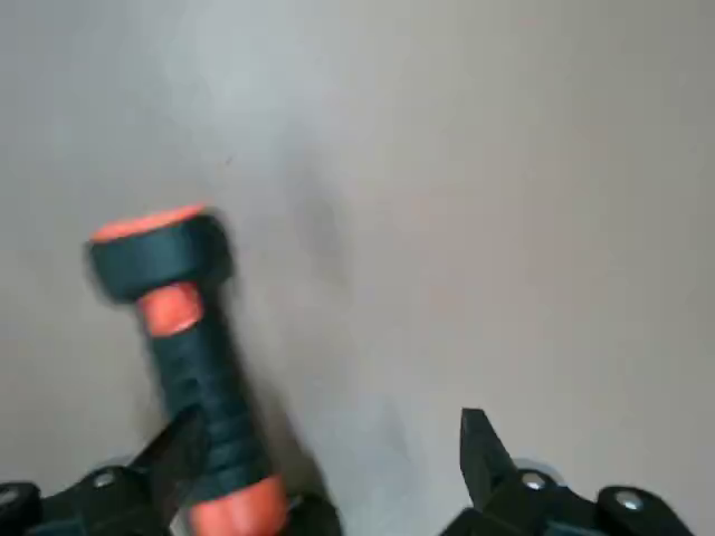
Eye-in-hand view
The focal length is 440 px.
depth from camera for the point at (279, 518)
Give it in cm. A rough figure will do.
19
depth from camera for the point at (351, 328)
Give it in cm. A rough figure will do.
24
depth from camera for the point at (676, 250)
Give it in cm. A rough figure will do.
30
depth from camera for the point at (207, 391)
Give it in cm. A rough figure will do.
17
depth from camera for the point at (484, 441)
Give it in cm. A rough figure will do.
11
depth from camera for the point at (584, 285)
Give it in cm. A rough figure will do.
28
